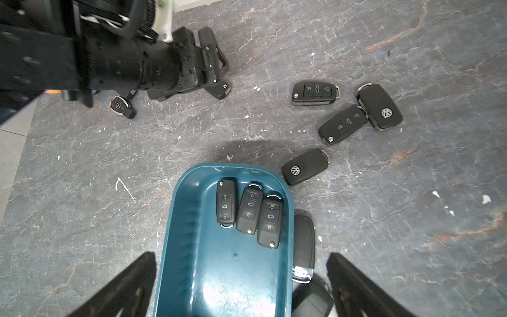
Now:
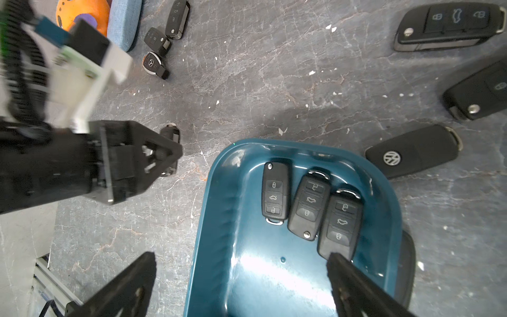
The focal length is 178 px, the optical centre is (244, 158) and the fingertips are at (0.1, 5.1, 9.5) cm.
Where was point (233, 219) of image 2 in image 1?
[195, 230]
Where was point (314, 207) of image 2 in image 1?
[252, 209]
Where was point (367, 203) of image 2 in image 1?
[285, 202]
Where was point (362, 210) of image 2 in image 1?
[282, 207]
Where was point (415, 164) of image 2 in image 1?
[307, 173]
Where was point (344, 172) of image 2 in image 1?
[271, 183]
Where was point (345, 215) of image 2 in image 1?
[272, 211]
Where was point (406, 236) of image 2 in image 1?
[309, 220]
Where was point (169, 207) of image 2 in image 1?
[135, 231]
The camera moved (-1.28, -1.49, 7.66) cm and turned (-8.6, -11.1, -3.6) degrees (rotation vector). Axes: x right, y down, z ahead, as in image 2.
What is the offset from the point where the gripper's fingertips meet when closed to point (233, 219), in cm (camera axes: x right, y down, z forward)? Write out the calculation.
Same point in image 1: (195, 230)
Lens distortion: small, but non-square pixels can throw off triangulation
Depth by eye: about 23.5 cm
Right of the camera: about -1.4 cm
Down from the camera: about 7.4 cm
Offset = (right, down, depth) - fingertips = (-1.4, 7.4, 23.5) - (0.1, 5.1, 9.5) = (-1.5, 2.3, 14.0) cm
Between the fingers? no
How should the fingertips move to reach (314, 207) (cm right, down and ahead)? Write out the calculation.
Same point in image 1: (252, 209)
Lens distortion: small
With the camera's turn undone = (252, 209) rotated by (8.6, 11.1, 3.6) degrees = (284, 183)
Disparity in x = 284 - 314 = -30 px
Pixels from centre = 284 - 244 = 40 px
Depth = (focal length * move right - pixels from centre * move ahead) / disparity = (178 * (-1.28) - 40 * 7.66) / (-30) = (-227.84 - 306.4) / (-30) = -534.24 / (-30) = 17.8 cm
Right of the camera: about 7.0 cm
Down from the camera: about 4.6 cm
Offset = (right, down, depth) - fingertips = (7.0, 4.6, 17.8) - (0.1, 5.1, 9.5) = (6.9, -0.5, 8.3) cm
Between the fingers? no
